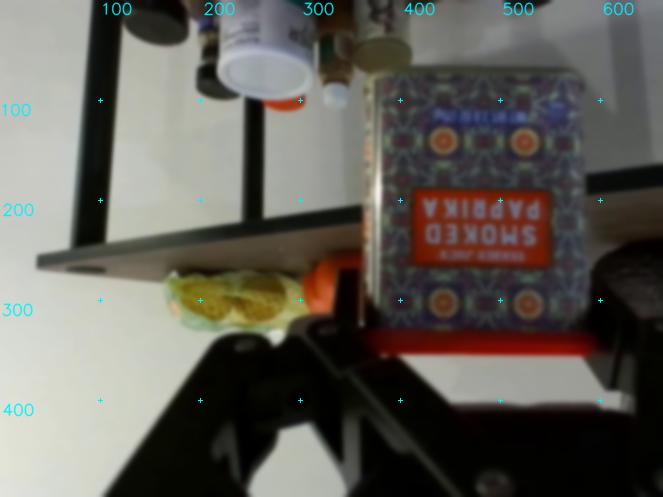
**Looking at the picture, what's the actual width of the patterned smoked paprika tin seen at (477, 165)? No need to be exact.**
about 6 cm

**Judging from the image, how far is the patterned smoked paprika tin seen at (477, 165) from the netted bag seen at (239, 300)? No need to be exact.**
about 40 cm

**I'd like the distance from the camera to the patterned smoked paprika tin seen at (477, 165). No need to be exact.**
about 14 cm

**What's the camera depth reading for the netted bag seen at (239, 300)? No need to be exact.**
about 50 cm

